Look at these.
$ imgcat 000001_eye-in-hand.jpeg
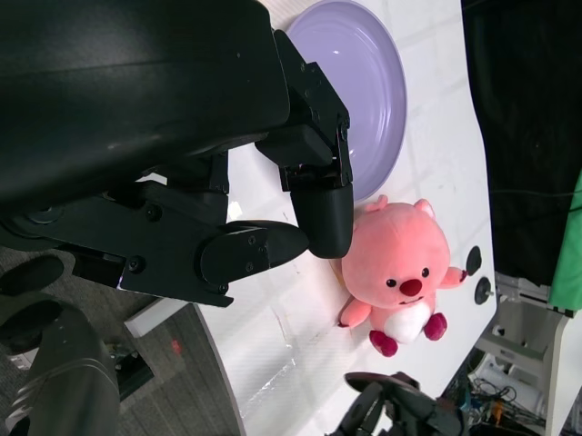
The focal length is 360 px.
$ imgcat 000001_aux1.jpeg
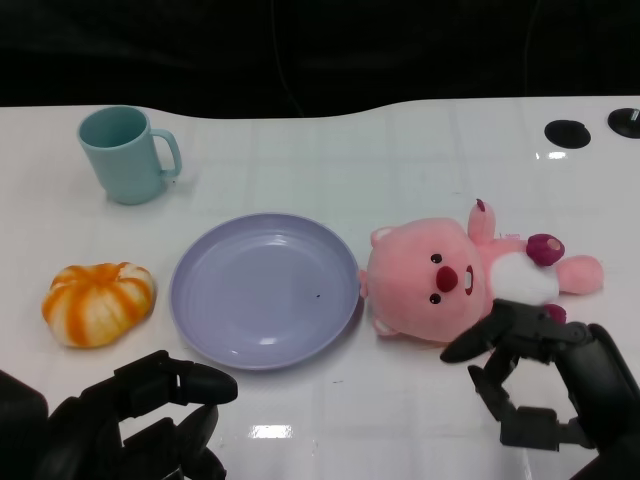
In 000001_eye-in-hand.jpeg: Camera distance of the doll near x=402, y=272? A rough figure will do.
around 37cm
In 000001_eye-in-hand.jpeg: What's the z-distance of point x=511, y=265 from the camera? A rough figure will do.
around 105cm
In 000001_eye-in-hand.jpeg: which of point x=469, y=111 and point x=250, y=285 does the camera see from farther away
point x=469, y=111
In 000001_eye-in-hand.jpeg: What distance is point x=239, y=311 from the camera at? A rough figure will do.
around 36cm
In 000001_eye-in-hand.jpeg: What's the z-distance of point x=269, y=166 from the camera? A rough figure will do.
around 35cm
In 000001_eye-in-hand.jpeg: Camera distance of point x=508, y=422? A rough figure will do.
around 227cm
